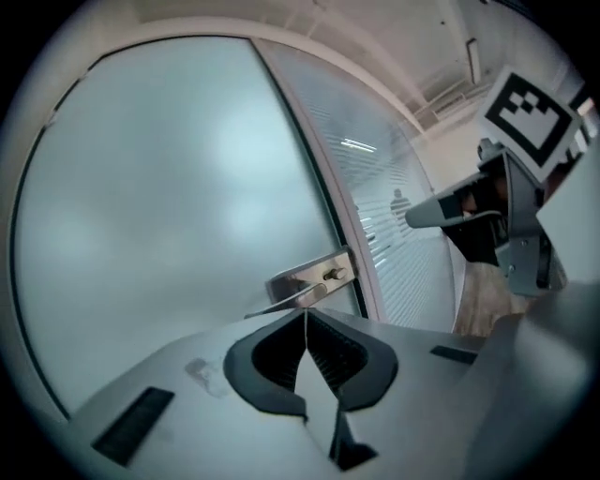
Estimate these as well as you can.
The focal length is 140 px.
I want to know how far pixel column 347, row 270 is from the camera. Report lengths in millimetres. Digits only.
286
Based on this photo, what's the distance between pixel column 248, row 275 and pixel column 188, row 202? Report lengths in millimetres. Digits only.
157
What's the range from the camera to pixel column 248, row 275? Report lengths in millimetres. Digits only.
221
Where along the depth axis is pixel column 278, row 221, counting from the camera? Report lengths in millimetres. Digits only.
259
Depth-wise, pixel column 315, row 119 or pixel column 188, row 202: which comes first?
pixel column 188, row 202
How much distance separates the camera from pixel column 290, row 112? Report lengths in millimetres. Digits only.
320
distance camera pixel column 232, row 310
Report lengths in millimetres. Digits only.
198
